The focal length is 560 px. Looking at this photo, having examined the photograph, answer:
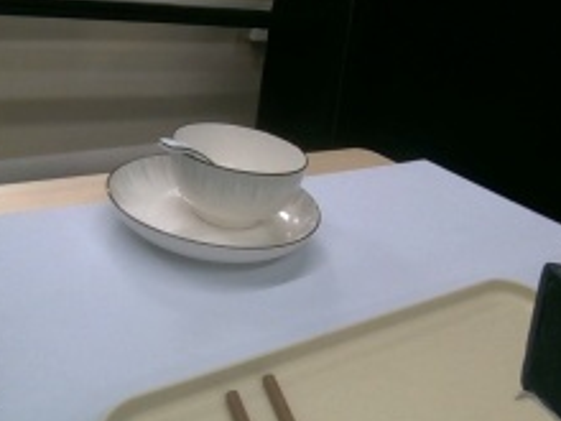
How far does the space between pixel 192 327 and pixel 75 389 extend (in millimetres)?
91

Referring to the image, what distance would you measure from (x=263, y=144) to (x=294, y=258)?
0.370 feet

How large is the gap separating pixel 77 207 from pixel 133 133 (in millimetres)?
1405

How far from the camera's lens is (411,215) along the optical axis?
1.964 ft

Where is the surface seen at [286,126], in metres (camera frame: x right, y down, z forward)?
(0.011, -0.232, 1.580)

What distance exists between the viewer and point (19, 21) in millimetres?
1427

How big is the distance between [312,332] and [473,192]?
393 mm

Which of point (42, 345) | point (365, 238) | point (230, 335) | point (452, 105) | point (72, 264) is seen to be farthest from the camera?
point (452, 105)

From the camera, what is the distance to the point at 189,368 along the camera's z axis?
1.048 feet

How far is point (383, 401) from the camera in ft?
1.07

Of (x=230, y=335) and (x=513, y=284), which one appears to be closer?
(x=230, y=335)

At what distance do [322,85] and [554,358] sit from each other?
143.6 centimetres

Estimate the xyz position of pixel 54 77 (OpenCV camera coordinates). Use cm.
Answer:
(-65.5, -38.6, 155.6)

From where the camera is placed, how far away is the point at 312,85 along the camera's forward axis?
1.50 meters

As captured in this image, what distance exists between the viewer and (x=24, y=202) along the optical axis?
497mm

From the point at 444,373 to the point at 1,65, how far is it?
1.47 meters

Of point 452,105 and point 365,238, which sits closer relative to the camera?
point 365,238

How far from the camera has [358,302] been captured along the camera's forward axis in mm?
428

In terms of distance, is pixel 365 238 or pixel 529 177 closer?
pixel 365 238

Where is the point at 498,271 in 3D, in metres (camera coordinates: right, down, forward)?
(0.191, 0.056, 0.522)

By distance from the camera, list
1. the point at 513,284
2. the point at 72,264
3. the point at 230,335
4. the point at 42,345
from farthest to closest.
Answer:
the point at 513,284 > the point at 72,264 > the point at 230,335 > the point at 42,345

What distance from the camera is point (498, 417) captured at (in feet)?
1.12

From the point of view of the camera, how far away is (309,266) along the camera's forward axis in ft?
1.51
